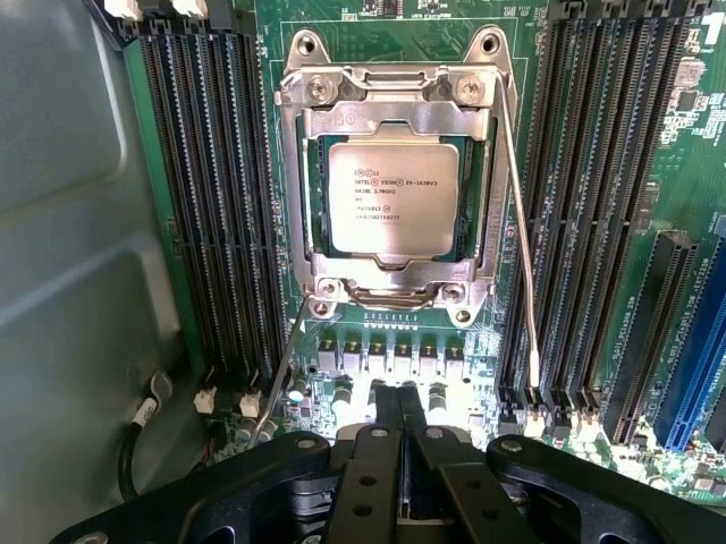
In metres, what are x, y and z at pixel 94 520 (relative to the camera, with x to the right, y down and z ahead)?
(-0.046, 0.042, 0.076)

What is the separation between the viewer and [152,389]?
0.179 meters

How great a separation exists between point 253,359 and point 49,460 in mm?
80

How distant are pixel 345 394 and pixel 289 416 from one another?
0.111ft

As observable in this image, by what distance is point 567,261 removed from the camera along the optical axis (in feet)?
0.514

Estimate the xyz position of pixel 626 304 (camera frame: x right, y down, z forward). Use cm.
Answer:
(9.9, 1.0, 16.6)

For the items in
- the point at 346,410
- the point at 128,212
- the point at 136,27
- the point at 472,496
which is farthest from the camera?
the point at 346,410

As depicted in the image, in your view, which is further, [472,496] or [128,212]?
[128,212]

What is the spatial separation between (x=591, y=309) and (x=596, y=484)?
91 mm

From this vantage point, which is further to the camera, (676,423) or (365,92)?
(676,423)

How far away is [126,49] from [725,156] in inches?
7.72

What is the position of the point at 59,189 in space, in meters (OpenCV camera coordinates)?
(-0.088, -0.025, 0.128)

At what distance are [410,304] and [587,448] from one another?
109 millimetres

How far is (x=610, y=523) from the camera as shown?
8.1cm

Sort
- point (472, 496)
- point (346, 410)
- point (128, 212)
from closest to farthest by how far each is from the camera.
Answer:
point (472, 496) → point (128, 212) → point (346, 410)

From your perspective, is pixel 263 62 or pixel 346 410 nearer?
pixel 263 62

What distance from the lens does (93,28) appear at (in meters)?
0.138

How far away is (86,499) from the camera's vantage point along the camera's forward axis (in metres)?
0.149

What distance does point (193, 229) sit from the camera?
0.561 ft

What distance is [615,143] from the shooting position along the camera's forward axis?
0.453 ft

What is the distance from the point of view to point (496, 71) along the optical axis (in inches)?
5.22

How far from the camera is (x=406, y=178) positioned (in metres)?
0.147

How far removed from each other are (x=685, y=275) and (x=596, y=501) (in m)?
0.102
